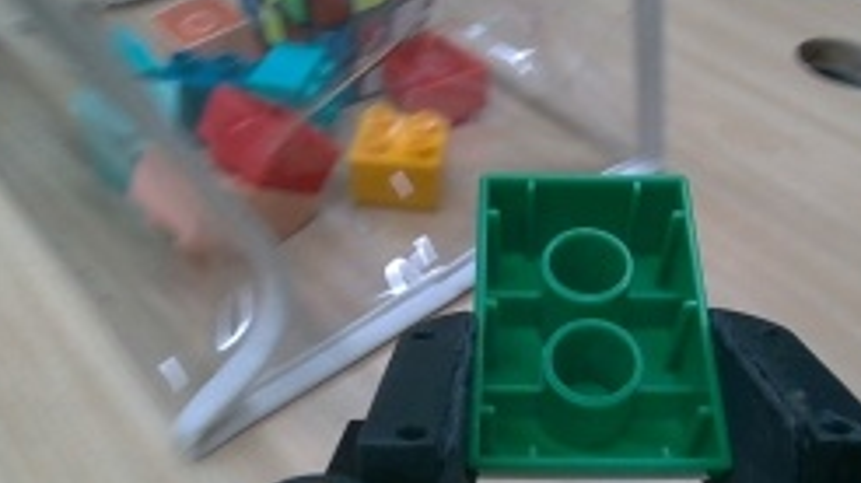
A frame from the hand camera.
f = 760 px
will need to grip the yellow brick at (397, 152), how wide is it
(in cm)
Probably around 3.2 centimetres.
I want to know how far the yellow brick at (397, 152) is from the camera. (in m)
Around 0.265 metres.
